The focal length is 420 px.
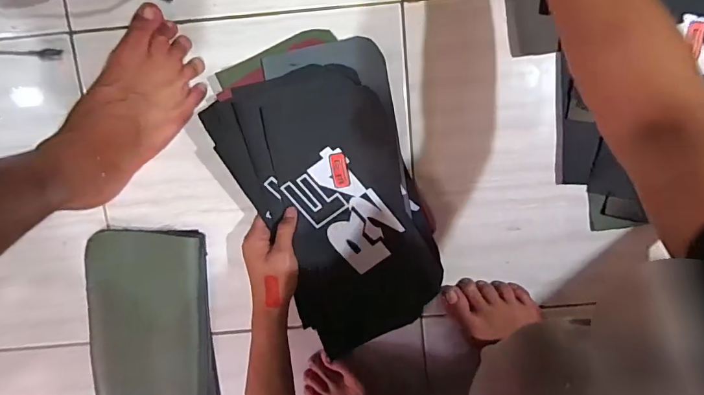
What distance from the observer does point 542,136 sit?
0.527 meters

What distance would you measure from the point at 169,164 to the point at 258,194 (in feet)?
0.416

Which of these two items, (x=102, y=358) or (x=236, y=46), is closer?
(x=236, y=46)

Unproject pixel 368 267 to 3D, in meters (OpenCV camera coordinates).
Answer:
(0.021, 0.090, 0.542)

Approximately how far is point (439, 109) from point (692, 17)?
1.010 ft

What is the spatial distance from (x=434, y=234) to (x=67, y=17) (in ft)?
1.708

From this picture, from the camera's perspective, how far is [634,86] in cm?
30.8

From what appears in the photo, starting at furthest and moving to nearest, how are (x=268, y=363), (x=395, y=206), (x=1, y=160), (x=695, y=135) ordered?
(x=395, y=206) > (x=268, y=363) > (x=1, y=160) > (x=695, y=135)

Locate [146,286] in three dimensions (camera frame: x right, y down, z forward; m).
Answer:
(-0.284, 0.123, 0.588)

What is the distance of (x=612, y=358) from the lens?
0.621 feet

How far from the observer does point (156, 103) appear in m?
0.491

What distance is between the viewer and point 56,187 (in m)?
0.381

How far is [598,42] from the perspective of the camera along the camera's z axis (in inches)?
12.90

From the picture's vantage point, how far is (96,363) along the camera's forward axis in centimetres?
59.4

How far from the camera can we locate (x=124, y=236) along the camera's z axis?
559 mm

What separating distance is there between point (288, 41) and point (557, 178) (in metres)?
0.374

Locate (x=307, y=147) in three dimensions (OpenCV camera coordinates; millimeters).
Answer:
(-55, -62, 523)

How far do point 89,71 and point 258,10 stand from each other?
0.764 ft

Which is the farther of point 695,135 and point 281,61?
point 281,61

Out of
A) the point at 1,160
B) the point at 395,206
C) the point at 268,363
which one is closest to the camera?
the point at 1,160

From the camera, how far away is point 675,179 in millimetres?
277

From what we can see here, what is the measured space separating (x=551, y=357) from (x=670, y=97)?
0.695ft

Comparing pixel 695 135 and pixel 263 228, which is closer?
pixel 695 135
